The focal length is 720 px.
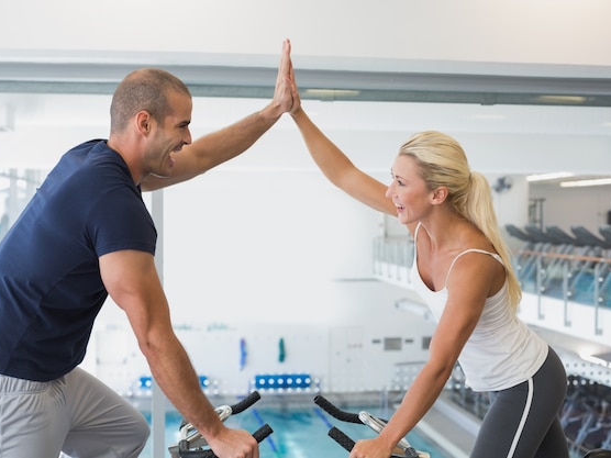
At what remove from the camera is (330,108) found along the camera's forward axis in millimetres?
3273

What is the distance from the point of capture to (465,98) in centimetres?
335

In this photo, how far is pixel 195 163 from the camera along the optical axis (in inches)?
102

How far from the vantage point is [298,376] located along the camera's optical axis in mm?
3280

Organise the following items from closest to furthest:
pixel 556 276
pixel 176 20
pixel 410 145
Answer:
pixel 410 145, pixel 176 20, pixel 556 276

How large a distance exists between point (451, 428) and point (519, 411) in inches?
44.5

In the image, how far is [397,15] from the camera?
9.69ft

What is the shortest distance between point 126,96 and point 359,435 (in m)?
2.04

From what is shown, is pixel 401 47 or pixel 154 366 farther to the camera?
pixel 401 47

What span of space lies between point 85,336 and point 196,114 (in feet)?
4.62

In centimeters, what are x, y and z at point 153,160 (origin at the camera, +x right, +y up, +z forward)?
(-43, 19, 202)

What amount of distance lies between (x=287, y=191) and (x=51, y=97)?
1.12m

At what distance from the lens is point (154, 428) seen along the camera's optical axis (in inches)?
127

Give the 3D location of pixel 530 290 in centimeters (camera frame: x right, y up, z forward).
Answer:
(116, -32, 369)

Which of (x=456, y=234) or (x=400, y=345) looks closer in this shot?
(x=456, y=234)

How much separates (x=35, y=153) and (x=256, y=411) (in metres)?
1.53

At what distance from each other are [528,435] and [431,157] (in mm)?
931

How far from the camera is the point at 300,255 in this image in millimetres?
3295

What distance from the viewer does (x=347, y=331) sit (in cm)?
331

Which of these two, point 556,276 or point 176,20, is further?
point 556,276

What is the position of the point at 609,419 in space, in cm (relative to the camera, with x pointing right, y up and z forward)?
(153, -96, 360)

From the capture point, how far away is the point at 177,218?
3.25 meters

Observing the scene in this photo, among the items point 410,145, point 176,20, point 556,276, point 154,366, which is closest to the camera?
point 154,366
